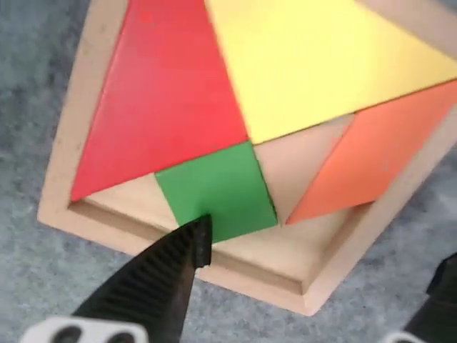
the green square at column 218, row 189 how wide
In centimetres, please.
about 3.7 centimetres
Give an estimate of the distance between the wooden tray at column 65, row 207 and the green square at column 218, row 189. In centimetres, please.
about 5.8 centimetres
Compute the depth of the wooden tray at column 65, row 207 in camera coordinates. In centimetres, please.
about 12.3 centimetres
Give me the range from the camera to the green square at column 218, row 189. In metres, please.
about 0.120 metres
